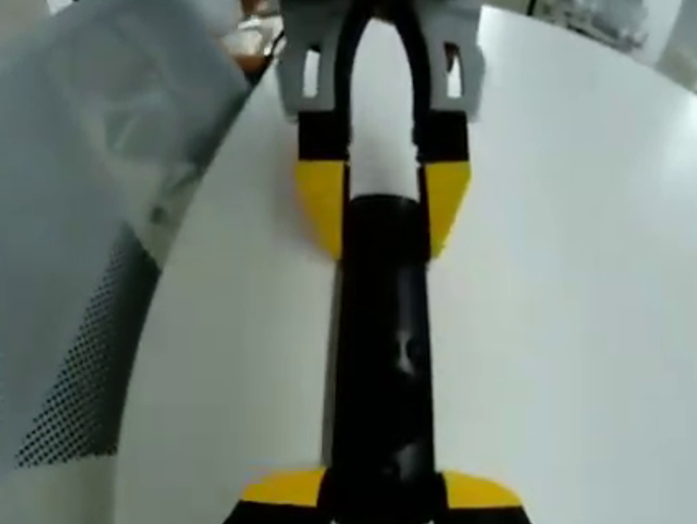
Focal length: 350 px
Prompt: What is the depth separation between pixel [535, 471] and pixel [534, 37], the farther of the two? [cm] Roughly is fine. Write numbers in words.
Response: Thirty-two centimetres

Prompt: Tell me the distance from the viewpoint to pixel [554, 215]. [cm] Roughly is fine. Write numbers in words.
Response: Nineteen centimetres

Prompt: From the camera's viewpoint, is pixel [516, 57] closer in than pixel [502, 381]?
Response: No

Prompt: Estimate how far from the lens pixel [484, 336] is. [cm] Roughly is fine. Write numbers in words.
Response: Fourteen centimetres

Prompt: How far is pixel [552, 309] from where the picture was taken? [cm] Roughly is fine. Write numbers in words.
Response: Fifteen centimetres

